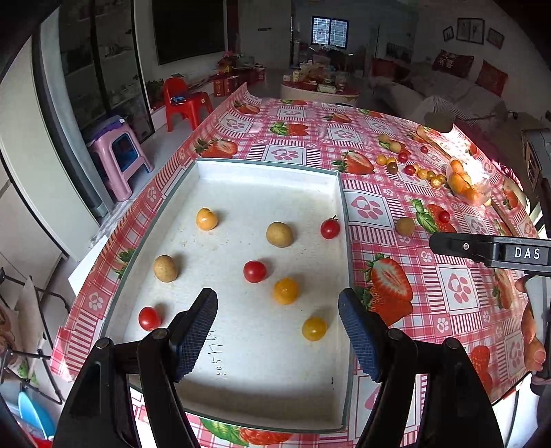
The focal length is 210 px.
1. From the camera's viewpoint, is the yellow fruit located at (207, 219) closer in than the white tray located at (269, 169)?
Yep.
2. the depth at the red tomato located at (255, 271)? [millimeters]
Roughly 192 mm.
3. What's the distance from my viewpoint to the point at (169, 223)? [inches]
Looks like 9.4 in.
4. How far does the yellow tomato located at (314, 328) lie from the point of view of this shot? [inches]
Its depth is about 6.3 in.
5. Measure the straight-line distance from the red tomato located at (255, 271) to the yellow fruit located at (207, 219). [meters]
~0.086 m
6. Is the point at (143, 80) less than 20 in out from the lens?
Nope.
